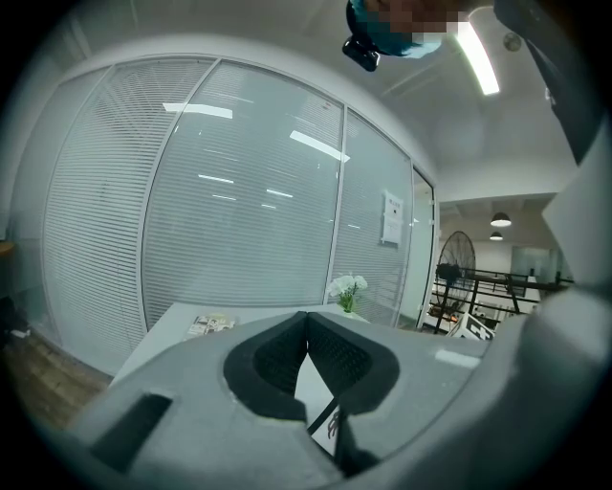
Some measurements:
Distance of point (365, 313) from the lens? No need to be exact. 1.16 m.
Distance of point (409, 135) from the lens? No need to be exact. 1.50 m.
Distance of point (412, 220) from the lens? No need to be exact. 1.43 m.
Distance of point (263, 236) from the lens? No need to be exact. 0.75 m.
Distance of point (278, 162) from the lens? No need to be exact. 0.76 m.
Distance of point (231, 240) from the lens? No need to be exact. 0.68 m.
